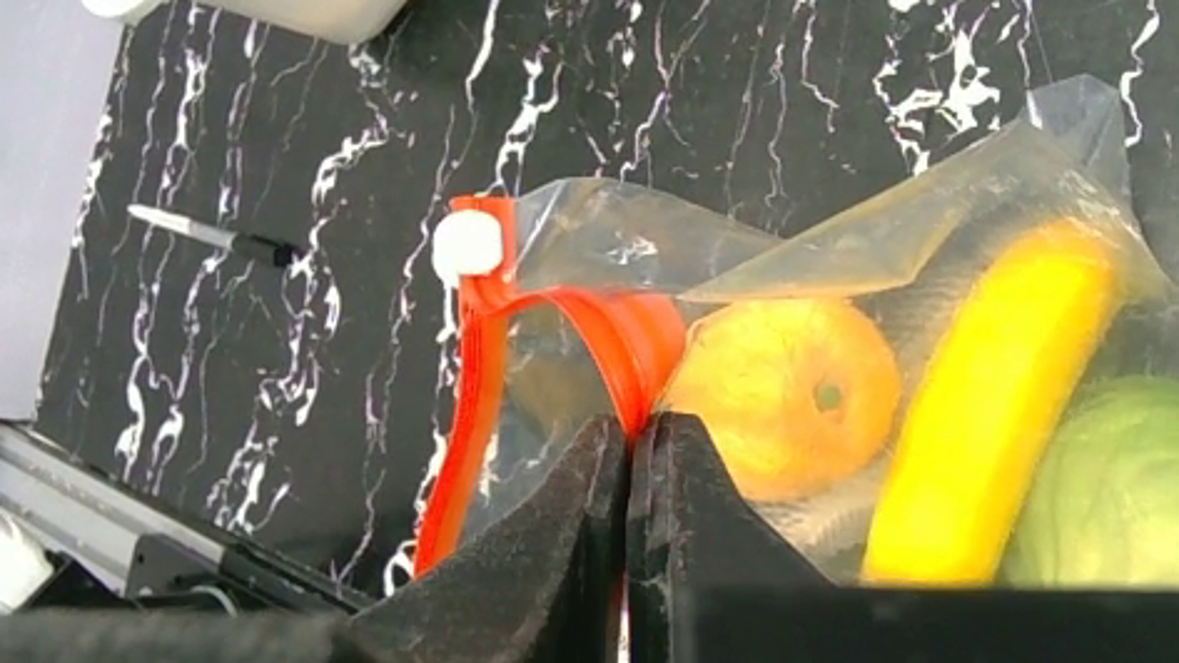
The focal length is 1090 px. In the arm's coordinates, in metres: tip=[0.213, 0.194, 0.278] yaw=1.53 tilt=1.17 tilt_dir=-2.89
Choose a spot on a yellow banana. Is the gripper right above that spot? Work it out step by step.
Yellow banana: pixel (1040, 305)
Where the gripper would land: (975, 475)
Gap right in the picture ≈ 0.015 m
Gap up in the picture ≈ 0.043 m
Picture right, in the arm's axes = (cos(yaw), sin(yaw)) = (cos(1.53), sin(1.53)) = (0.041, 0.999)
Picture up, in the arm's axes = (-sin(yaw), cos(yaw)) = (-0.999, 0.041)
Move = gap right · picture right + gap up · picture up = 0.015 · (0.041, 0.999) + 0.043 · (-0.999, 0.041) = (-0.042, 0.017) m
New position = tip + move = (0.213, 0.194) + (-0.042, 0.017) = (0.171, 0.211) m
Distance to move = √((-0.042)² + 0.017²) = 0.045 m
Lined up (within 0.02 m)? 0.045 ≥ 0.02, so no
